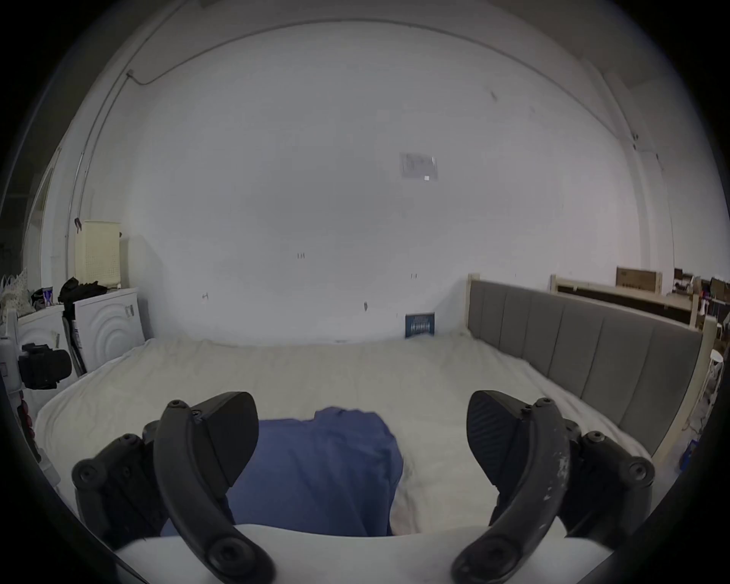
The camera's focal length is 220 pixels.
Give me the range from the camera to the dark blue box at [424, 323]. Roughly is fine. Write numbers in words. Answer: one hundred twenty-two centimetres
